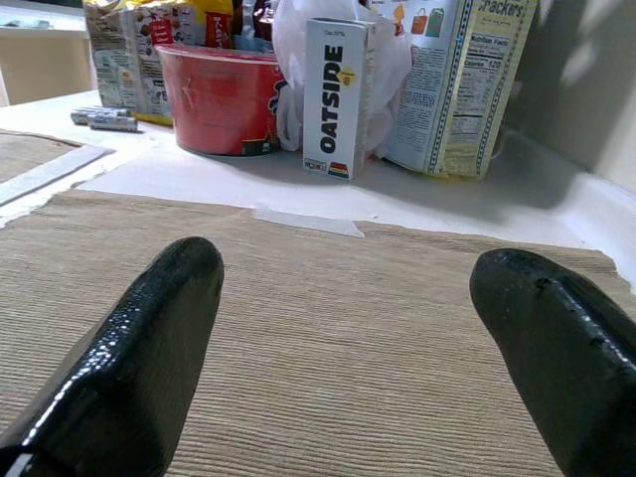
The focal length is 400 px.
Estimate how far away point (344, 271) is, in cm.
19.8
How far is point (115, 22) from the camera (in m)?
0.408
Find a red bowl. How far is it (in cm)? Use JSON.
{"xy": [224, 91], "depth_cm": 32.5}
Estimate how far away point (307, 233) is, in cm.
23.3
